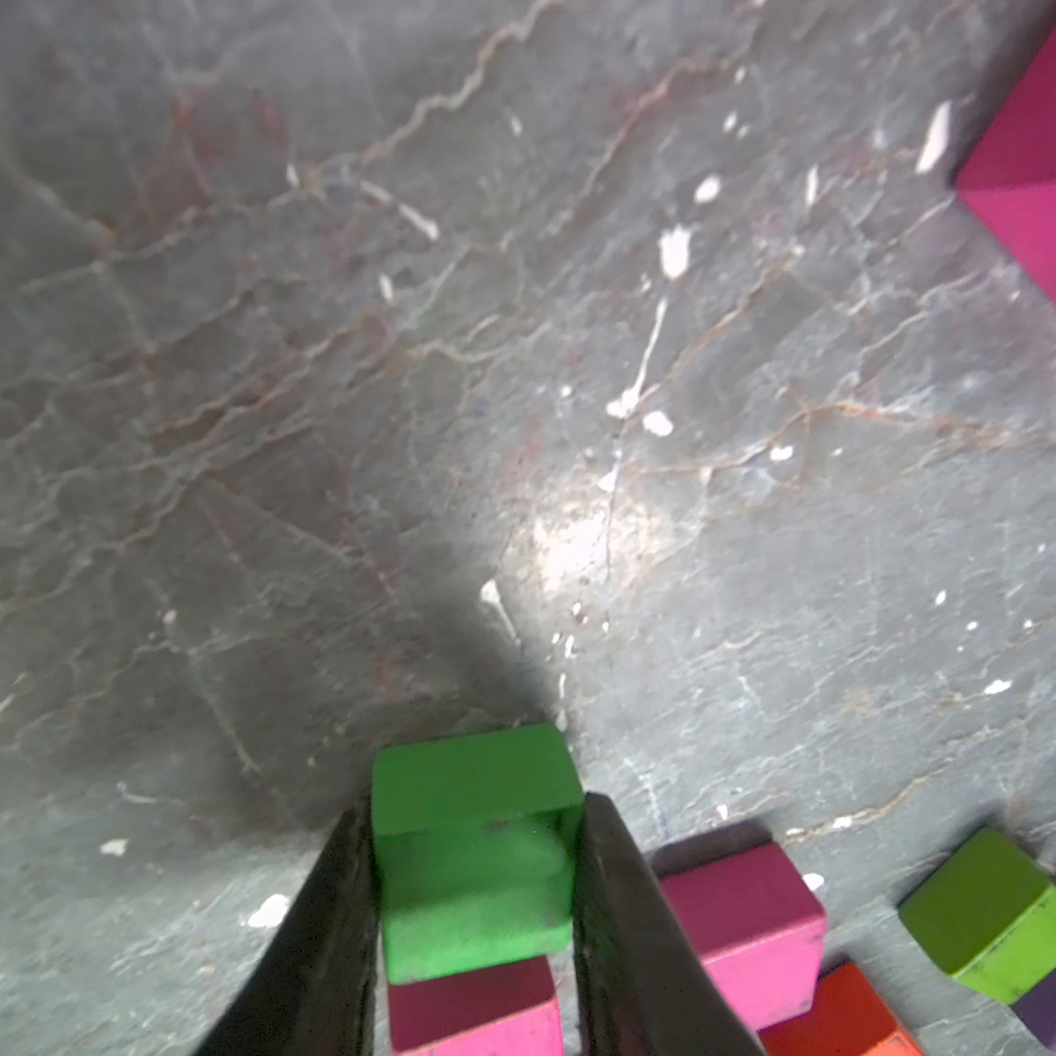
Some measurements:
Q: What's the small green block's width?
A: 3 cm
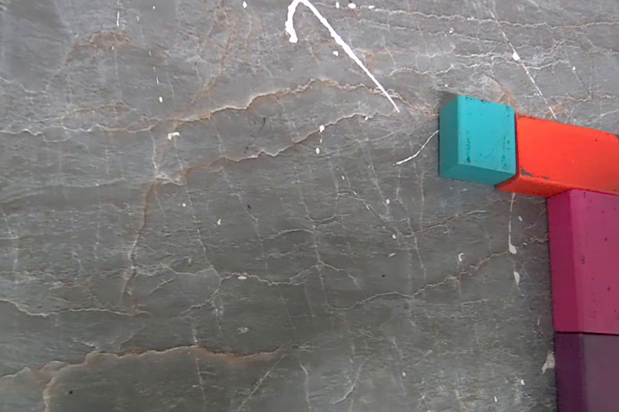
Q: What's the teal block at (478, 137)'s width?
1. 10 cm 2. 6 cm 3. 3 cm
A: 3
